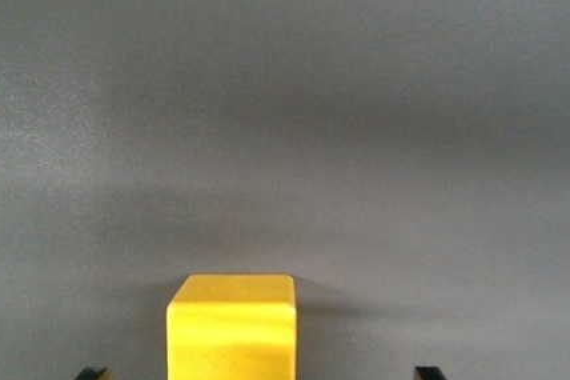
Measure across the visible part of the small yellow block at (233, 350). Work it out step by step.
Real span ≈ 4.7 cm
Edges: (168, 350), (294, 350)
Span in the image = 294 − 168 = 126 px
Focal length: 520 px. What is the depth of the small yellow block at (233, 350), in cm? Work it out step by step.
Distance from the camera = focal length × real span / span in the image = 520 × 4.7 / 126 = 19.4 cm
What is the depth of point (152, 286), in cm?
24.6
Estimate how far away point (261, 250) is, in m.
0.246
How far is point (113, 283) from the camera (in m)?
0.246
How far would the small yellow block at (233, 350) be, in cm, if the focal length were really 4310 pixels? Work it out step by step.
Distance from the camera = focal length × real span / span in the image = 4310 × 4.7 / 126 = 160.8 cm
